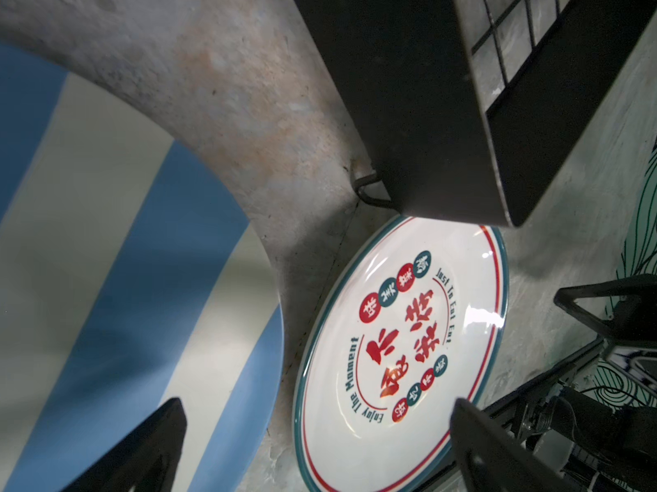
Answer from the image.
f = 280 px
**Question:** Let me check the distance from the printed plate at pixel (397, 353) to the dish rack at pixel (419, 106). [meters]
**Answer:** 0.157 m

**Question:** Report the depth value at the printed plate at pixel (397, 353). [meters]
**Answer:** 0.195 m

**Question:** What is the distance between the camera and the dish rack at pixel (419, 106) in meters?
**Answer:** 0.086 m

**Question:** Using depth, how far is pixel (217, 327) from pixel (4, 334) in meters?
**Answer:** 0.066 m

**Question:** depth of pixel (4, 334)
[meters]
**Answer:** 0.083 m

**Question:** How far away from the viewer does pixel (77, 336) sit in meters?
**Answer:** 0.094 m

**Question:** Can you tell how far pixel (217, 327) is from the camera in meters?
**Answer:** 0.121 m

